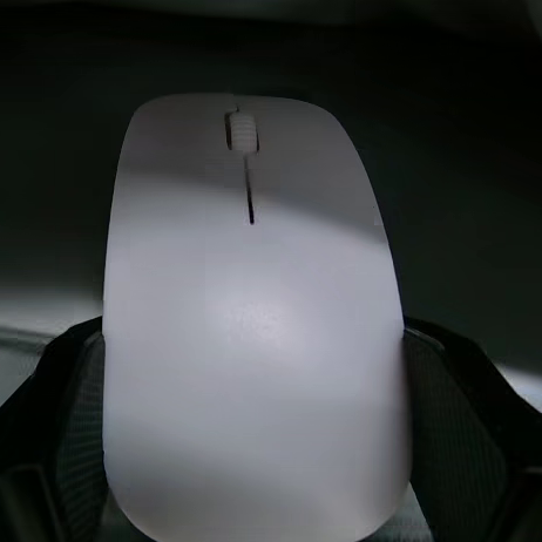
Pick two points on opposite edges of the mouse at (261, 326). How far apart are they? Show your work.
True size ≈ 5.5 cm
Opposite edges: (103, 326), (402, 326)
Size in the image = 402 - 103 = 299 px
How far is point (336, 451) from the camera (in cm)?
7.8
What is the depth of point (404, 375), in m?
0.084
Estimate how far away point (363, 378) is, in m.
0.081
